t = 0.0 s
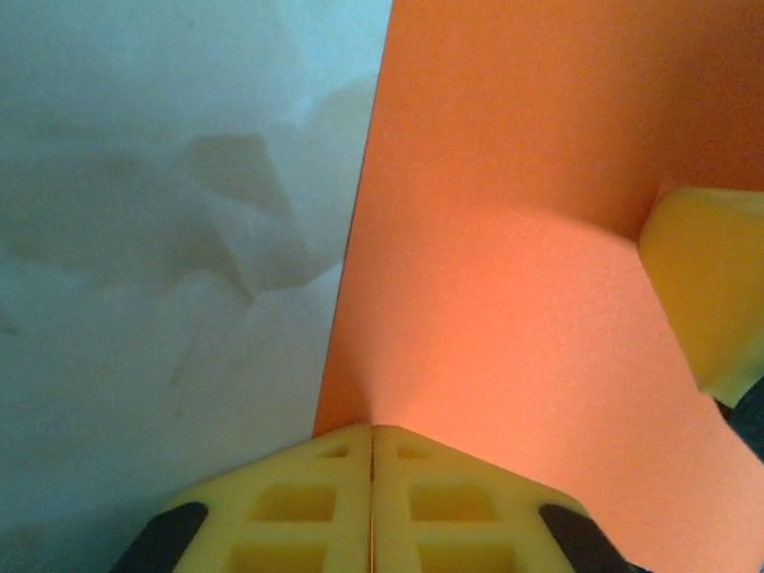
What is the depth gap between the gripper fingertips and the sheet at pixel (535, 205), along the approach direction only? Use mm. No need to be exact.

Roughly 16 mm

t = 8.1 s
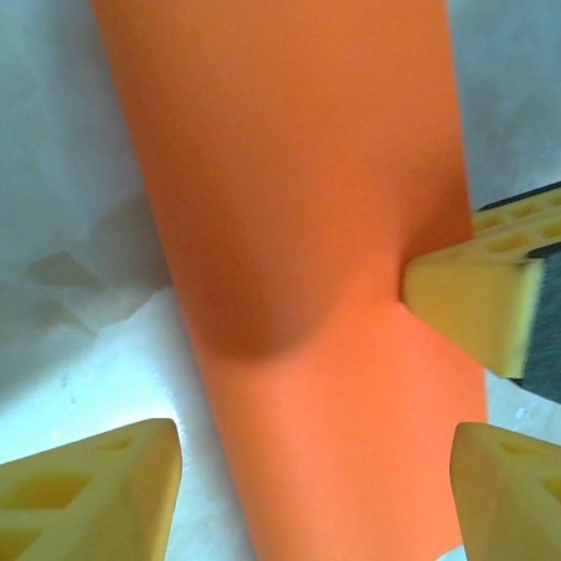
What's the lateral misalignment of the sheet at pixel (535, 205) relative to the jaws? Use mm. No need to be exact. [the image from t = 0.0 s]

Right 28 mm

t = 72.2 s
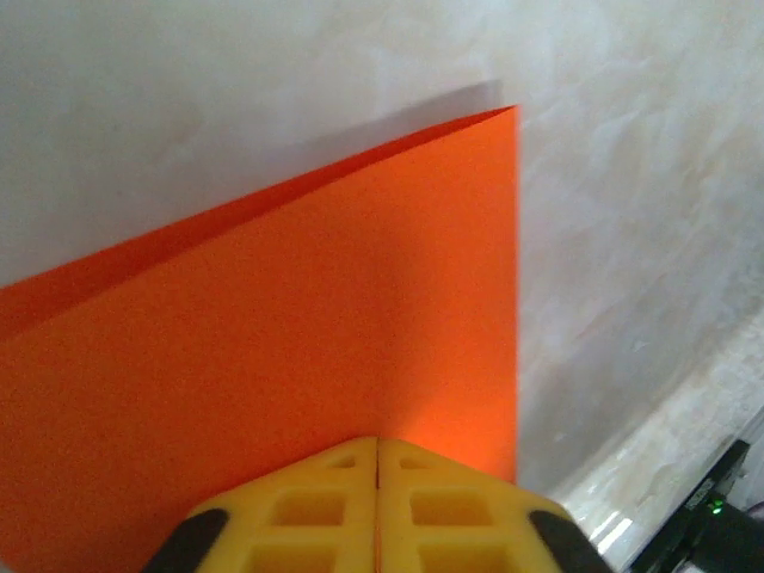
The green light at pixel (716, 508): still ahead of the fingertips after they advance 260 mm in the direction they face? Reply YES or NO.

NO

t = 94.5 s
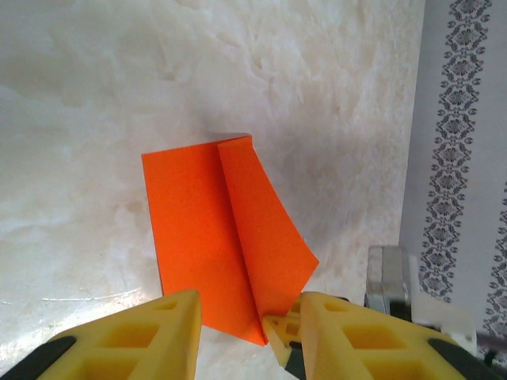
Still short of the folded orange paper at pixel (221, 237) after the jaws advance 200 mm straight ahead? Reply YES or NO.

NO

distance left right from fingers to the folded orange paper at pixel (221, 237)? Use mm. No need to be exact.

Left 21 mm

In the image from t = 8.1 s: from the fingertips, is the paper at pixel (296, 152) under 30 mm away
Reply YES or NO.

NO

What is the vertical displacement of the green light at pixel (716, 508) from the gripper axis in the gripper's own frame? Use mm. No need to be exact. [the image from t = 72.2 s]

Down 263 mm

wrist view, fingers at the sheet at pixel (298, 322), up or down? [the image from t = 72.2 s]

Up

